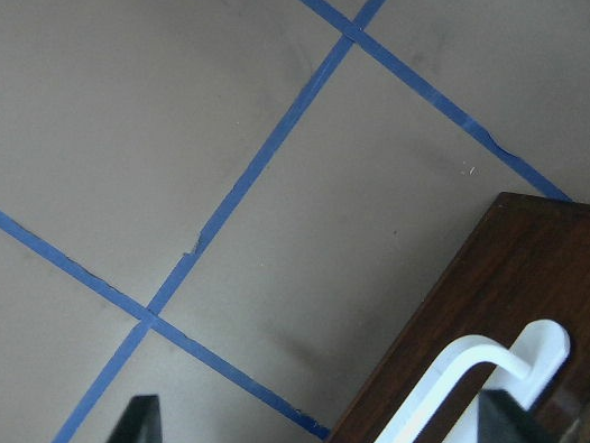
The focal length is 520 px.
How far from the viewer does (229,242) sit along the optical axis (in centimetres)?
36.5

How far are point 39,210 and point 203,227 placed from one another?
0.365 feet

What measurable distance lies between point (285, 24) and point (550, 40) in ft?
0.616

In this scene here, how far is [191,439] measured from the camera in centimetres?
38.3

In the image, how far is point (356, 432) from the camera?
35.4cm

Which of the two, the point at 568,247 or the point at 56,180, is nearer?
the point at 568,247

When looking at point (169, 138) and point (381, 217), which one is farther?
point (381, 217)

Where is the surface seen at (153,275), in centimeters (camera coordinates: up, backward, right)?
(-3.8, -36.3, -10.0)

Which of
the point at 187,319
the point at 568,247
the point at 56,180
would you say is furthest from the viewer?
the point at 187,319

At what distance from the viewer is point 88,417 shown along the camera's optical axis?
37.3 centimetres

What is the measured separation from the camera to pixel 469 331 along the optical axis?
0.304 m

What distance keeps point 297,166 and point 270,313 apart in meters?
0.107

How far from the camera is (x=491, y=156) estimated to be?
37.5 cm

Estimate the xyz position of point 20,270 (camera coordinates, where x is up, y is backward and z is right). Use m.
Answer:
(-0.034, -0.354, -0.189)

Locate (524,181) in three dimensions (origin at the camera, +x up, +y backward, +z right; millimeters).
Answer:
(29, -380, 166)

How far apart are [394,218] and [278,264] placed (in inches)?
3.51

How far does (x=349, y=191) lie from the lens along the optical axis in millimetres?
368

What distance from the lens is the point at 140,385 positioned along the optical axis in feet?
1.226

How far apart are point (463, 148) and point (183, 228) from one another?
207 millimetres

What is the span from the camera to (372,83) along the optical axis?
14.12 inches

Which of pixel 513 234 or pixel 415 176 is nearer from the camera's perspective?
pixel 513 234

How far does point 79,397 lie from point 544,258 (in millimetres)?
319

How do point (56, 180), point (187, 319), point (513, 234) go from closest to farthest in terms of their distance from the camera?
point (513, 234), point (56, 180), point (187, 319)
